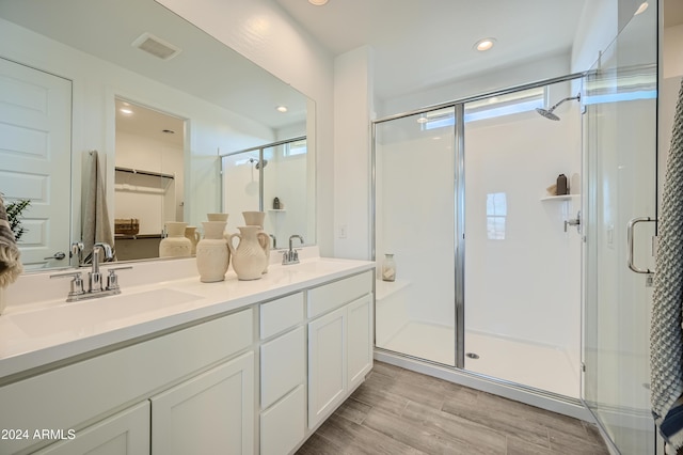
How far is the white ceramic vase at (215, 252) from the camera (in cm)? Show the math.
Opposite edges: (212, 221), (212, 282)
True size ≈ 29.3 cm
Size in pixels = 282 - 221 = 61 px
Focal length ≈ 260 px
Depth = focal length * true size / size in pixels = 260 * 29.3 / 61 = 124.9 cm
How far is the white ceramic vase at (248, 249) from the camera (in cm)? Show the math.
Opposite edges: (247, 225), (247, 280)
True size ≈ 27.7 cm
Size in pixels = 280 - 225 = 55 px
Depth = focal length * true size / size in pixels = 260 * 27.7 / 55 = 130.9 cm
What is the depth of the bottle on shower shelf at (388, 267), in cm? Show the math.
Opposite edges: (388, 253), (388, 281)
True size ≈ 32.0 cm
Size in pixels = 281 - 253 = 28 px
Depth = focal length * true size / size in pixels = 260 * 32.0 / 28 = 297.1 cm
